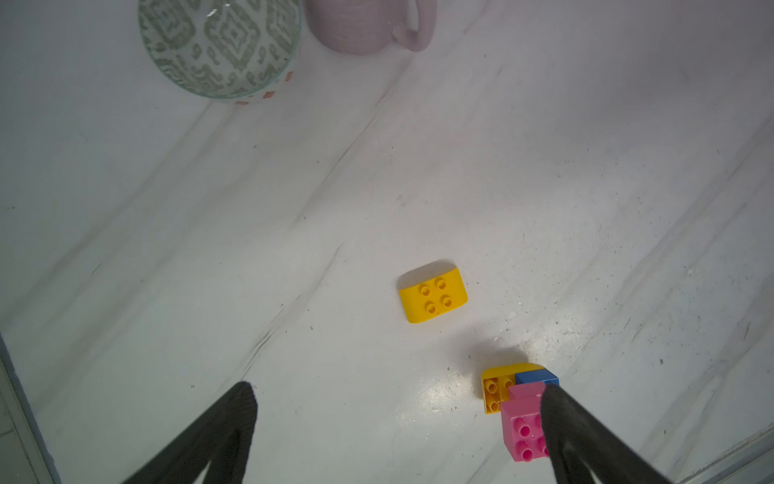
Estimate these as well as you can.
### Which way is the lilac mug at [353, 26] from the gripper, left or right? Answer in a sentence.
Relative to the end effector, the lilac mug at [353, 26] falls on the left.

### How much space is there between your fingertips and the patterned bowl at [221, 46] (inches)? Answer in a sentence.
Measured from the fingertips, the patterned bowl at [221, 46] is 12 inches away.

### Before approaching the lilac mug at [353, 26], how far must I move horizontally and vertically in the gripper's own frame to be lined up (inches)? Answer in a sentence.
In the gripper's frame, pointing the fingers straight at the lilac mug at [353, 26] calls for a shift of 2 inches left and 5 inches up.

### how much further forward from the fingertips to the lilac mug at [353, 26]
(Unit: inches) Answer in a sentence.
Ignoring sideways offset, the lilac mug at [353, 26] is ahead of the fingertips along the gripper's pointing direction by 9 inches.

